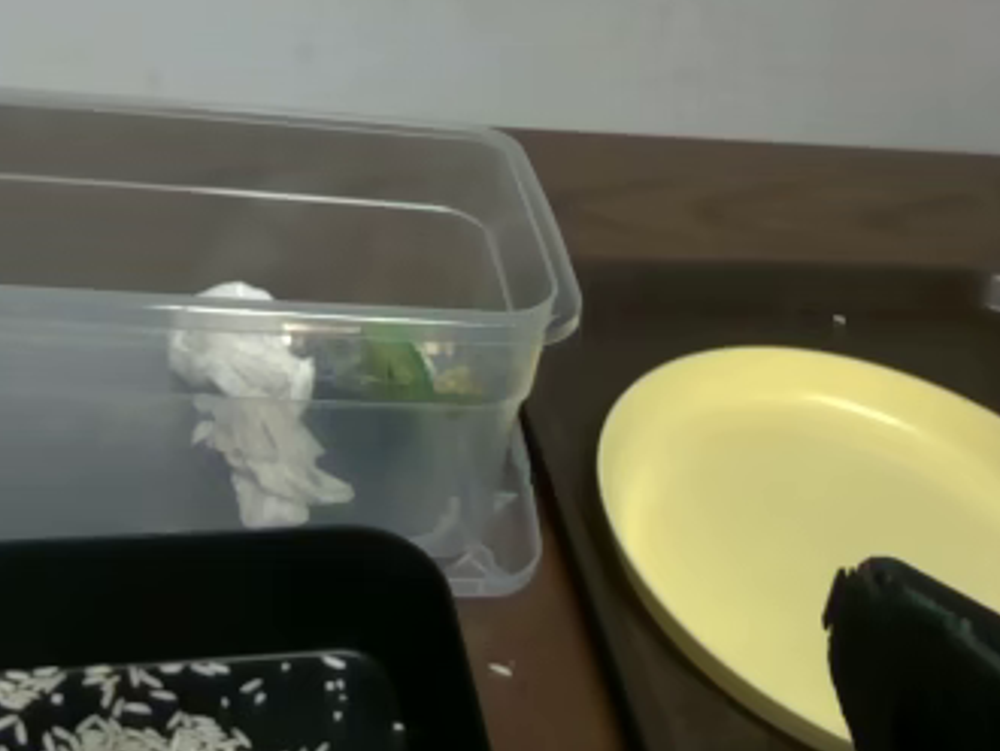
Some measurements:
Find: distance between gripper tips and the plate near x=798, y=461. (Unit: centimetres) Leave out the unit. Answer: 31.3
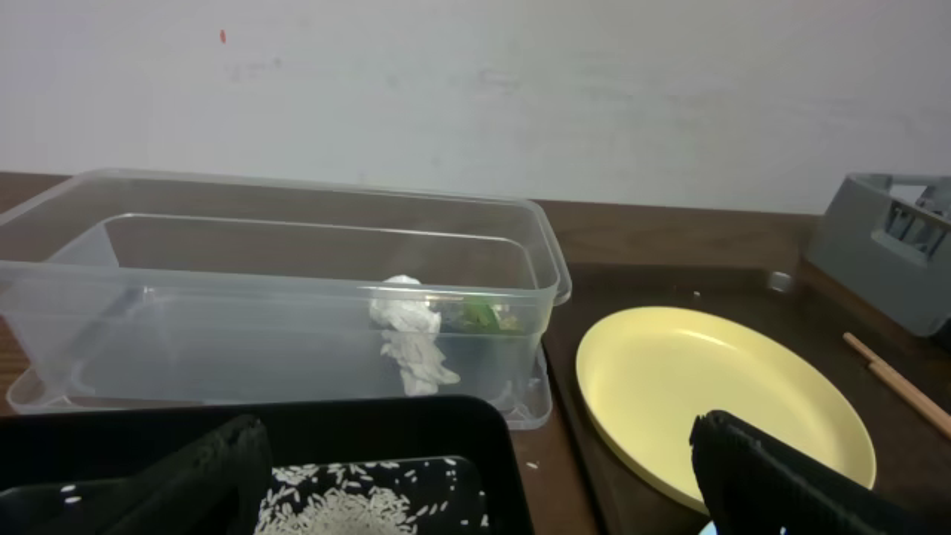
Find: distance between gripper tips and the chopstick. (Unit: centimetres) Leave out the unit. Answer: 42.1
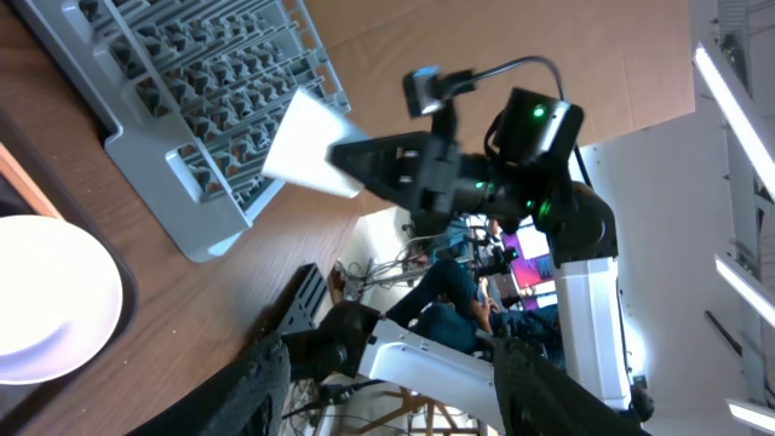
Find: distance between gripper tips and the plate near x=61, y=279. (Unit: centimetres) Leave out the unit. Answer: 35.6
